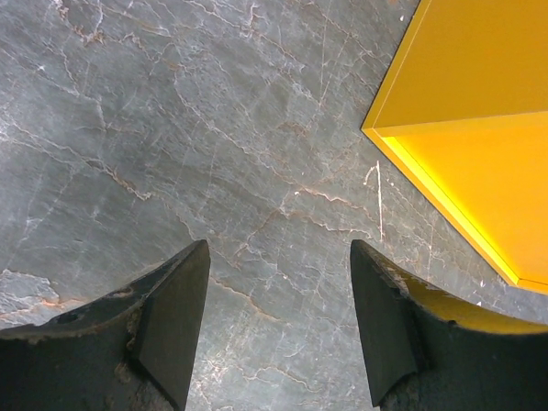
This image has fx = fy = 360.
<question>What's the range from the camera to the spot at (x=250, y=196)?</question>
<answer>That's 22.8 cm.</answer>
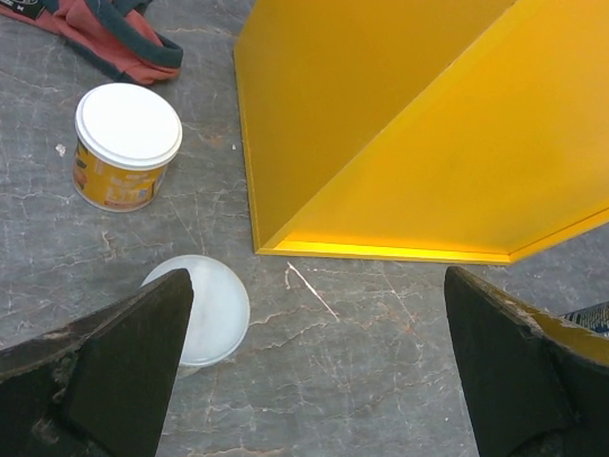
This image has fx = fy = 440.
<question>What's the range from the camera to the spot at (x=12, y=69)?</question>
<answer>That's 34.8 cm.</answer>
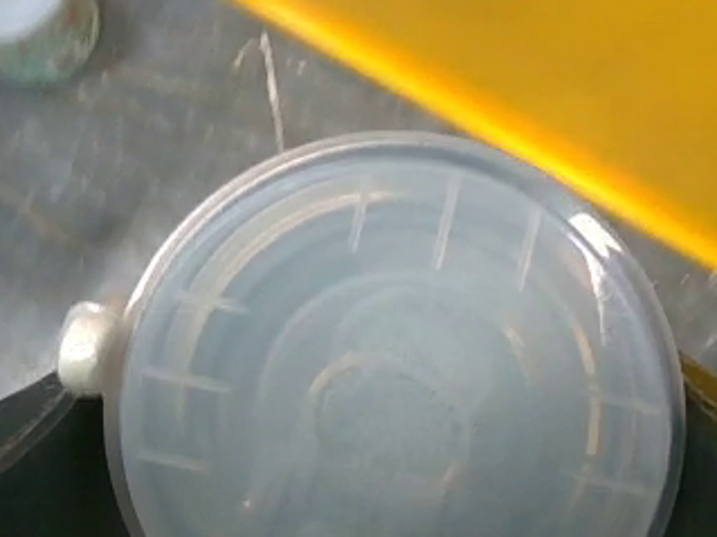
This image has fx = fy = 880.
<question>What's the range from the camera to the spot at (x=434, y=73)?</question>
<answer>That's 44.3 cm.</answer>
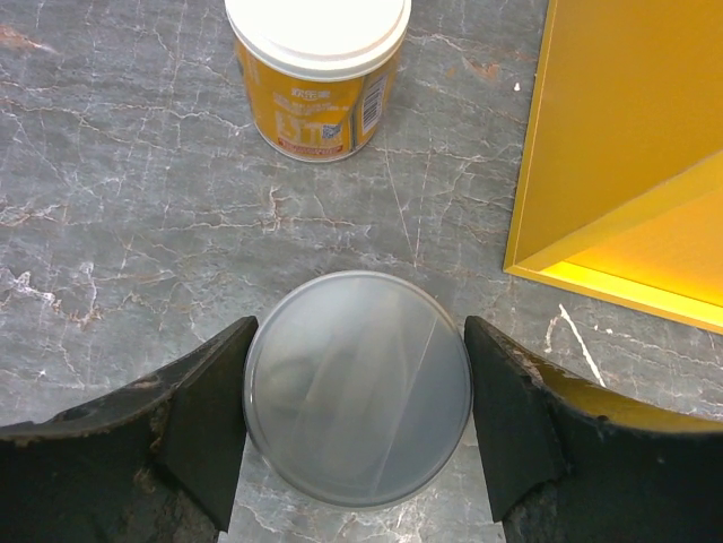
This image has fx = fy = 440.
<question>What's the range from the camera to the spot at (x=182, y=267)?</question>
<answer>That's 19.6 cm.</answer>
